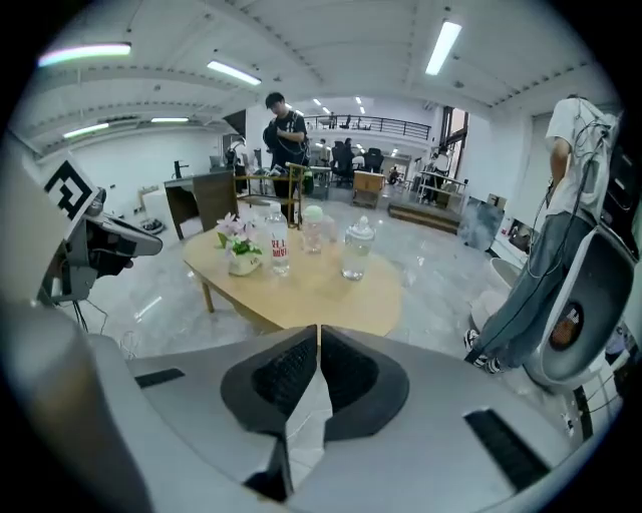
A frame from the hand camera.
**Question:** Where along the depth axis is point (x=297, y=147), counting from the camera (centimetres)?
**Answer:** 130.5 centimetres

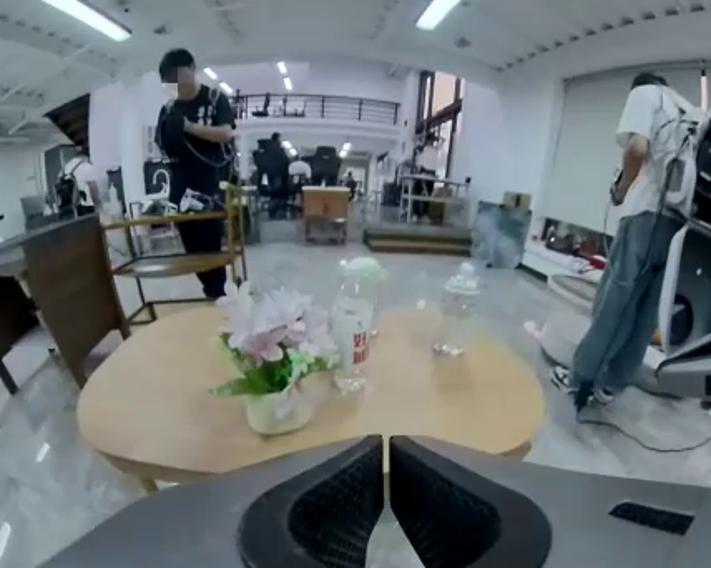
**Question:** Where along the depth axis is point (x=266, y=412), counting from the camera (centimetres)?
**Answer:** 31.5 centimetres

